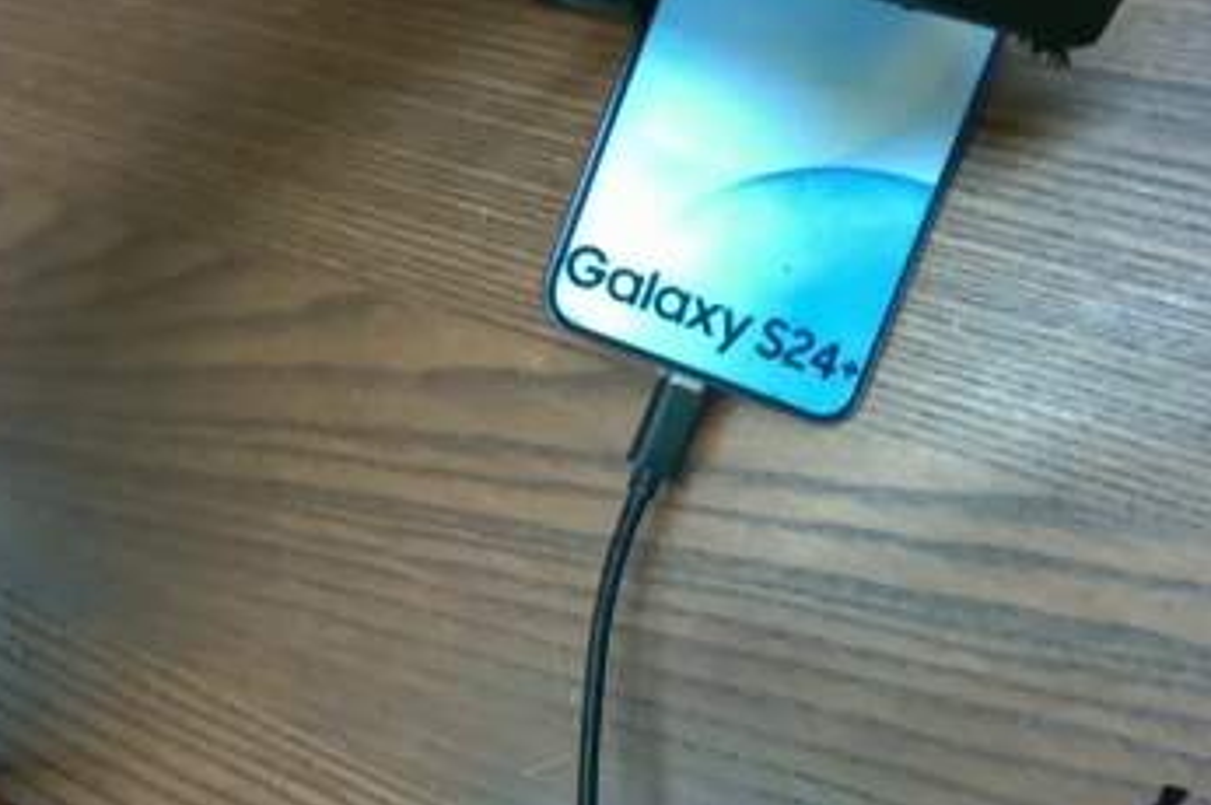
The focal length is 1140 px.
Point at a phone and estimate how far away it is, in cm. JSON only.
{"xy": [799, 89], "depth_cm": 25.3}
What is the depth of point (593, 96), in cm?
28.5
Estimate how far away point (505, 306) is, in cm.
29.3
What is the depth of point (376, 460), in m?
0.307
